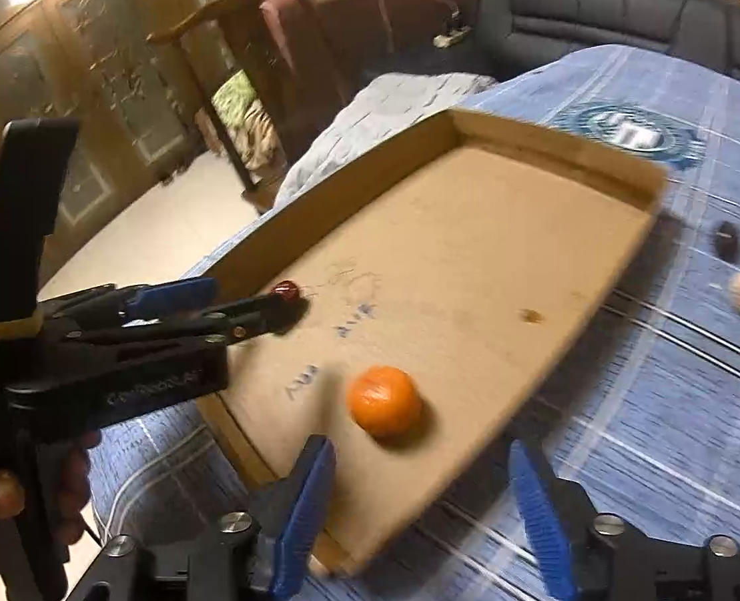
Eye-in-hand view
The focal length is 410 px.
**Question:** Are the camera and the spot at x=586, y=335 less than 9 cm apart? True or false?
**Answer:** False

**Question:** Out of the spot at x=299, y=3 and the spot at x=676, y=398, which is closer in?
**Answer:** spot at x=676, y=398

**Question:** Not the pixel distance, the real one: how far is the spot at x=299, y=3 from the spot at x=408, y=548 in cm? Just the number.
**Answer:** 115.7

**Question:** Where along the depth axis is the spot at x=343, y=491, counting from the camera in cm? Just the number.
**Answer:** 17.1

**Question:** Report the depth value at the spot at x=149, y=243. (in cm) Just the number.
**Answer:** 209.0

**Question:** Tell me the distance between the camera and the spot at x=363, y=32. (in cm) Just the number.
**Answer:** 124.7

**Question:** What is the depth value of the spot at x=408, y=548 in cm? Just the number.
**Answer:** 14.8

